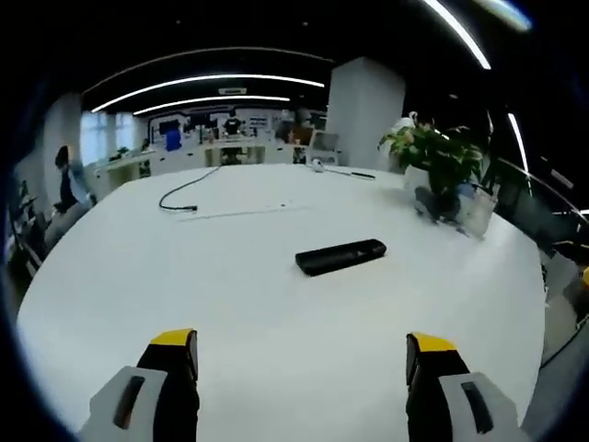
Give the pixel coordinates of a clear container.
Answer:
[479, 212]

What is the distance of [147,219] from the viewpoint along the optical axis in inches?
13.53

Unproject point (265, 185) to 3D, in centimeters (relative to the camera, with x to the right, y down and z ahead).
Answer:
(-12.4, -16.0, 59.7)

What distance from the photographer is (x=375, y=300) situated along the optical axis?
22.5cm

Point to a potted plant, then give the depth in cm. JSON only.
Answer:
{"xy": [433, 156], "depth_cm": 48.7}

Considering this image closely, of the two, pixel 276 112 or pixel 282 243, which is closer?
pixel 282 243

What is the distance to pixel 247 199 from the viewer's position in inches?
18.83

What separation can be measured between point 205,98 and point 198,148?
209.2 cm

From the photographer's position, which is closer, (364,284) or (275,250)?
(364,284)

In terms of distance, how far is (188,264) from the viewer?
0.243m

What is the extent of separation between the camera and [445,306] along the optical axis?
21.5cm

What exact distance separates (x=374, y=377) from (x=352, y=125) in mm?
2976

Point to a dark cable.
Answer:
[175, 208]

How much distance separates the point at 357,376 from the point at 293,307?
0.343 feet

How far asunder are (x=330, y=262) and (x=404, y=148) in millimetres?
522

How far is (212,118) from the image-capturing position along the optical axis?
3.053 metres

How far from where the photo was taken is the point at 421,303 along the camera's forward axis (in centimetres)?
22.2

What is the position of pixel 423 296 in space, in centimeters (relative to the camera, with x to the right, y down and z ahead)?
(17.1, 8.8, 23.3)

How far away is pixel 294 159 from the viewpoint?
247.2cm

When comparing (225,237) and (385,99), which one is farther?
(385,99)

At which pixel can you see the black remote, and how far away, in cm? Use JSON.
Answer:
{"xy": [340, 257], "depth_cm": 27.9}
